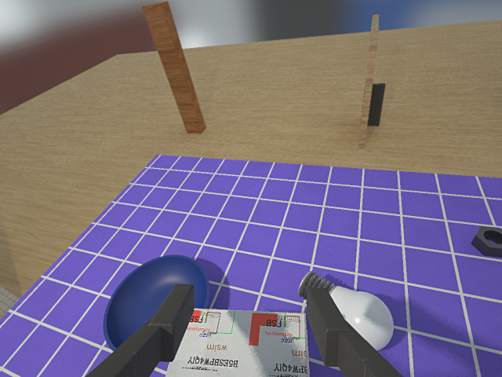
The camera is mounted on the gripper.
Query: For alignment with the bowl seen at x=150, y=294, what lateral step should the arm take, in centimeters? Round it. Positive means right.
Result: -10
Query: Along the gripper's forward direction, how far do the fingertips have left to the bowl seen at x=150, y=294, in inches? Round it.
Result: 5
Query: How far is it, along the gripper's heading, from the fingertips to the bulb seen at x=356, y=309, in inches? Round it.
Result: 2
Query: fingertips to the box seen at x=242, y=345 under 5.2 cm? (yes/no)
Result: Yes.
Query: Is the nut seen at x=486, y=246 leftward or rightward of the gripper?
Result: right
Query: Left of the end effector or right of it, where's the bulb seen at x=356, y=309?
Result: right
